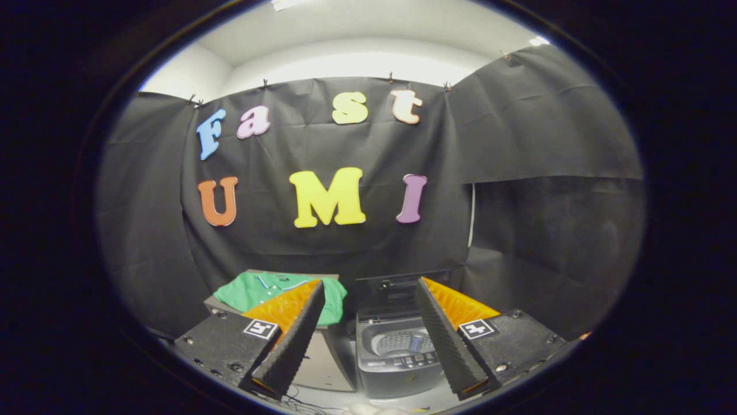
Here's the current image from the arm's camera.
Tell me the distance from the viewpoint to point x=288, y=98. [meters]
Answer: 0.767 m
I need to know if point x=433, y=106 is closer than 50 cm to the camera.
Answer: No
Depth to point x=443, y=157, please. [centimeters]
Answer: 95.5 cm
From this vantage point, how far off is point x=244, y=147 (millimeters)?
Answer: 767 mm
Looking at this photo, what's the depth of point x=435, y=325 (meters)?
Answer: 0.091 m
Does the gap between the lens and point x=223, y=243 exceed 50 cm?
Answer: Yes
